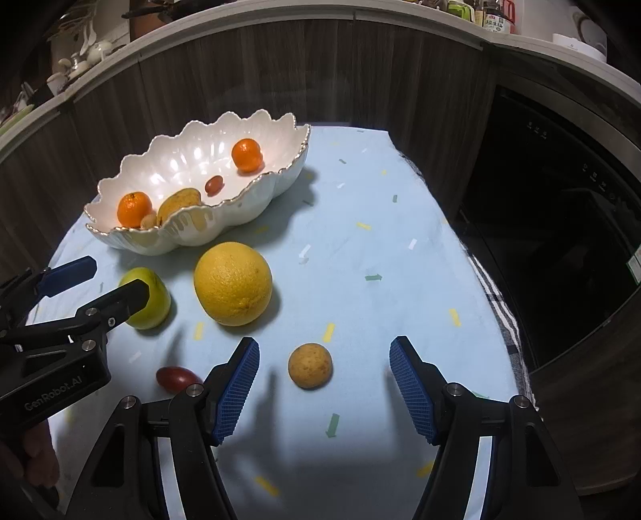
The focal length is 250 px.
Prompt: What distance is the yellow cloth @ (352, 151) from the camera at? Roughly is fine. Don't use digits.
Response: not in this picture

